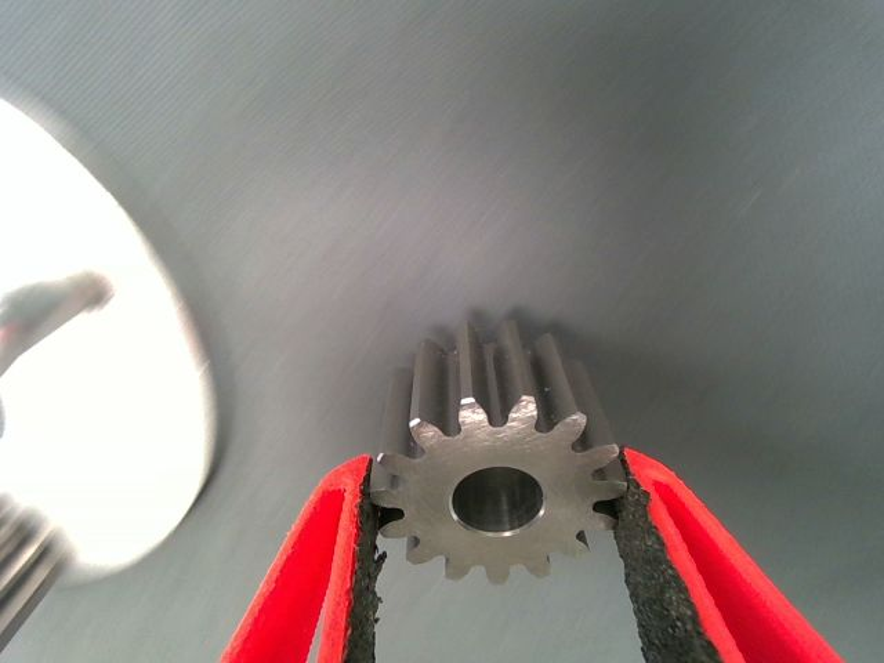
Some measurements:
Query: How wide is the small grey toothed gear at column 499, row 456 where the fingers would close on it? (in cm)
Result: 3.8 cm
